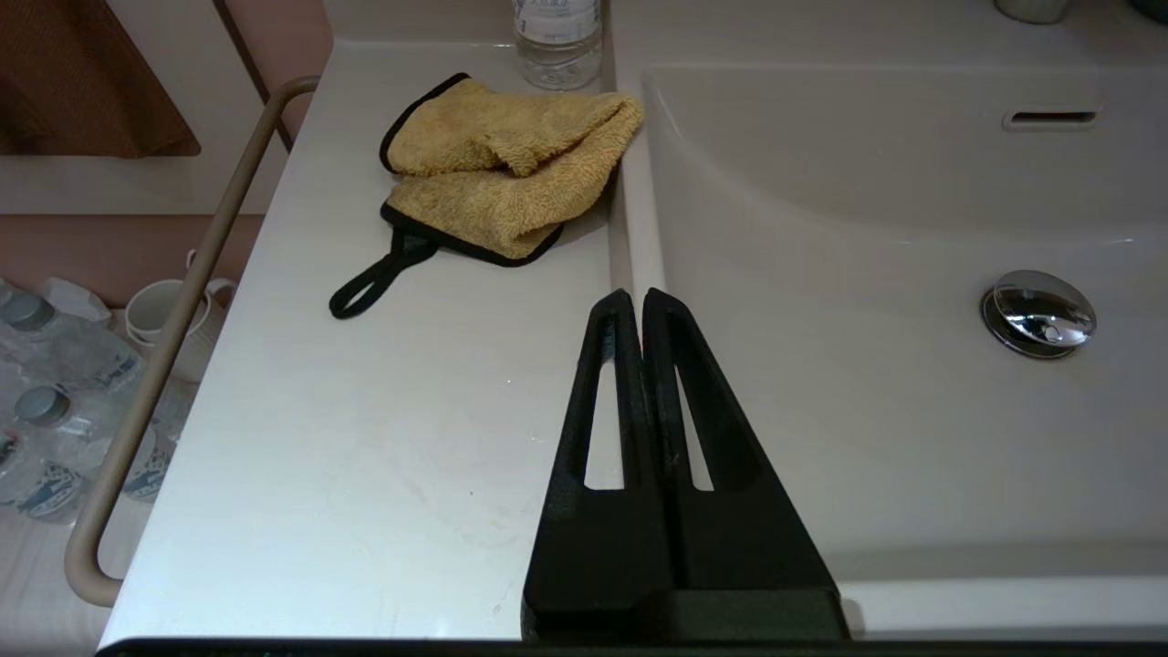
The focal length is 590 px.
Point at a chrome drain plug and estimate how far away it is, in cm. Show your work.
Pixel: (1036, 311)
Edges: (1000, 277), (1073, 350)
Size in the image = √((1073 - 1000)² + (350 - 277)²) = 103 px
Actual size ≈ 6.6 cm
Depth = focal length × actual size / size in the image = 590 × 6.6 / 103 = 37.8 cm
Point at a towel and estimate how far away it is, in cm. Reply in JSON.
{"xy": [505, 158], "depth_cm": 32.2}
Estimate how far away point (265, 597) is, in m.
0.24
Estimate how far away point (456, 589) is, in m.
0.24
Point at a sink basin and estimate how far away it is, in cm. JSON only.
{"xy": [858, 197], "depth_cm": 45.6}
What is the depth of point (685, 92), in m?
0.41
